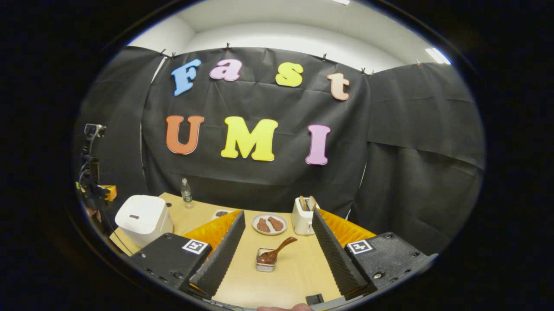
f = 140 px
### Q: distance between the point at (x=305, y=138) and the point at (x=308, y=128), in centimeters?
roughly 8.8 cm

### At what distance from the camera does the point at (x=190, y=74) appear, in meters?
I'd estimate 0.713 m.

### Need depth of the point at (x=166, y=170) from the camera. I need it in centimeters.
Roughly 74.9 cm.

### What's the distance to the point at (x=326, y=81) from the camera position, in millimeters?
Maybe 871 mm.

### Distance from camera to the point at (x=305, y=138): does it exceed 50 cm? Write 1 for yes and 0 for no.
1

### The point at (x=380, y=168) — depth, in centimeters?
80.7 cm, roughly.

